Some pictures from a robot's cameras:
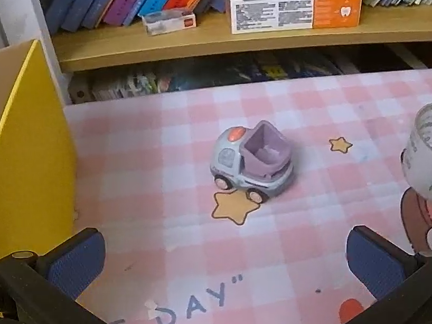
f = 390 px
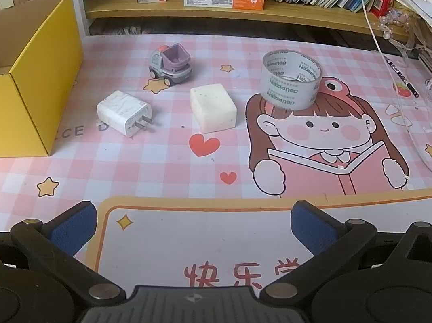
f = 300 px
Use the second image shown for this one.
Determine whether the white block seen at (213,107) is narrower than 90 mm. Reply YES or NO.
YES.
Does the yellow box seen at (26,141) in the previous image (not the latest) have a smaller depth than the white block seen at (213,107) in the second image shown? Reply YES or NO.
YES.
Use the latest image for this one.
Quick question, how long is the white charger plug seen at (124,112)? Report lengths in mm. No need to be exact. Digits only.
65
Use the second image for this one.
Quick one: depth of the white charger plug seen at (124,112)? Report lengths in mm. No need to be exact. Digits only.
335
